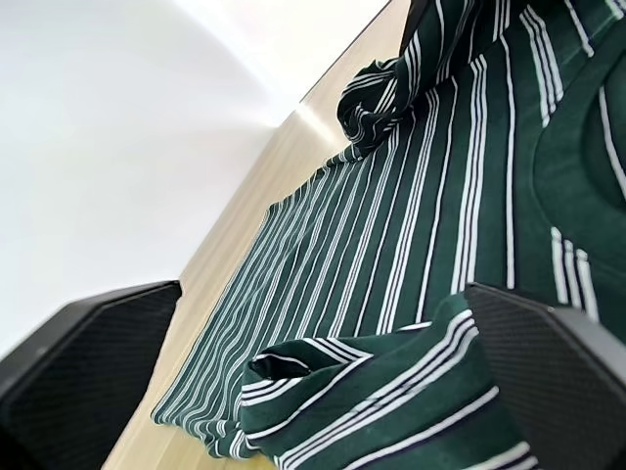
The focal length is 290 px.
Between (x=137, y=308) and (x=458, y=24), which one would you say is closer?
(x=137, y=308)

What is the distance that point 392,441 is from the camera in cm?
10.7

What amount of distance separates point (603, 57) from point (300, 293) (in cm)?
22.9

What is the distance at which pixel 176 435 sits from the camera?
26.9 cm

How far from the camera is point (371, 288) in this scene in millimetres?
187

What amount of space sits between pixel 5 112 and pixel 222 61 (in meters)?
0.458

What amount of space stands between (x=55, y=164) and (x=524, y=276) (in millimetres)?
739

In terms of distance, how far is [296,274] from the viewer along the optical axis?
28.0 centimetres

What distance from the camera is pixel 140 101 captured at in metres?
0.642

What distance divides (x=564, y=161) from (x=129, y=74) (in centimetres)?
79.1

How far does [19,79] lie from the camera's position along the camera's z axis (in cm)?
52.3

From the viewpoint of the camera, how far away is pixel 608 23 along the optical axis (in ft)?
0.460

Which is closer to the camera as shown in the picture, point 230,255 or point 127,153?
point 230,255

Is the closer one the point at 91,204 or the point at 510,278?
the point at 510,278

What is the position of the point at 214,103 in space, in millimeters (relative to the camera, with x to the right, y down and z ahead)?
(-250, -366, 731)

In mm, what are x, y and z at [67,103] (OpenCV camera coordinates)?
(-480, -286, 566)

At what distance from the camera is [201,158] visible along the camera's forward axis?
707 mm

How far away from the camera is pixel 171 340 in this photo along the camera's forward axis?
436 mm

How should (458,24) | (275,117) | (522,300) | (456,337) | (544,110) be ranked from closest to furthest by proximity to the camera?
(522,300)
(456,337)
(544,110)
(458,24)
(275,117)

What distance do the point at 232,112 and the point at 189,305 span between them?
1.726 feet

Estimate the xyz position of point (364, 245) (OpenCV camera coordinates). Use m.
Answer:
(0.036, -0.005, 0.221)

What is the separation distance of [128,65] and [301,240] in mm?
631

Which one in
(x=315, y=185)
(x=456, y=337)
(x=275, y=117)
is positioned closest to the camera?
(x=456, y=337)
